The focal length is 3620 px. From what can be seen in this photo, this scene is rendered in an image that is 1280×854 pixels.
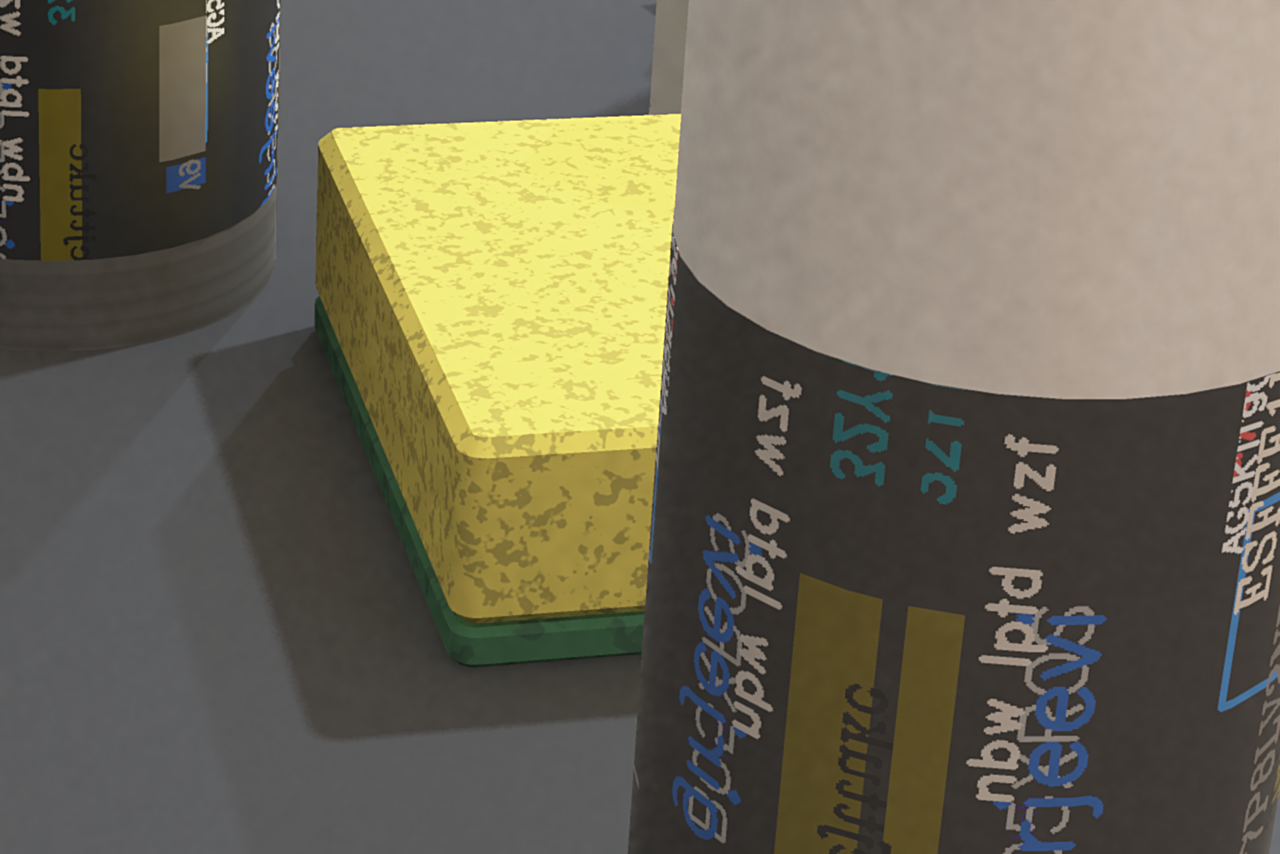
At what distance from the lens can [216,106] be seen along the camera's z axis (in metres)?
0.542

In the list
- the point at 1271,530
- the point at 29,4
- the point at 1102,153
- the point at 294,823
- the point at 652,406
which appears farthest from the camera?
the point at 29,4

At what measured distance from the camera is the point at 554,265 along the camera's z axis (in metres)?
0.505

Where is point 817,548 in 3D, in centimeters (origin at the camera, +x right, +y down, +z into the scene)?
(1.5, 1.0, 30.2)

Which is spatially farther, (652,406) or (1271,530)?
(652,406)

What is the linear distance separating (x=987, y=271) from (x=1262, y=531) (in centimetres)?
3.8

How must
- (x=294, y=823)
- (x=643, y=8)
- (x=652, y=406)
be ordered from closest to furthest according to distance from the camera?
(x=294, y=823)
(x=652, y=406)
(x=643, y=8)

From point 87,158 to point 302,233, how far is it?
0.209 ft

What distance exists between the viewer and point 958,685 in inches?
11.88

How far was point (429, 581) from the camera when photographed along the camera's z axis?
1.577ft

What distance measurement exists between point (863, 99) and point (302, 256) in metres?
0.308

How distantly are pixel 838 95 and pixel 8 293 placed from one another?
0.280 meters

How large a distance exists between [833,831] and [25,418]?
0.242m

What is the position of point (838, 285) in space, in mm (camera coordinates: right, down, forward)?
(16, -11, 291)

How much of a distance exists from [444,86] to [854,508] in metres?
0.365

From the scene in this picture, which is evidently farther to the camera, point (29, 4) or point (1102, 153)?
point (29, 4)

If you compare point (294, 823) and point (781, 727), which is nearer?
point (781, 727)

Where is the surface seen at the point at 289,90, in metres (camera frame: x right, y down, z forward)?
(-0.063, -0.060, 0.646)

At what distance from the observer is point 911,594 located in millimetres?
299

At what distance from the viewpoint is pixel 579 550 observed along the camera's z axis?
0.466 meters

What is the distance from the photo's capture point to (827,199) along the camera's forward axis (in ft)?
0.947

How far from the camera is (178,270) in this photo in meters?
0.549

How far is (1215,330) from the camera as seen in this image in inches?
11.43
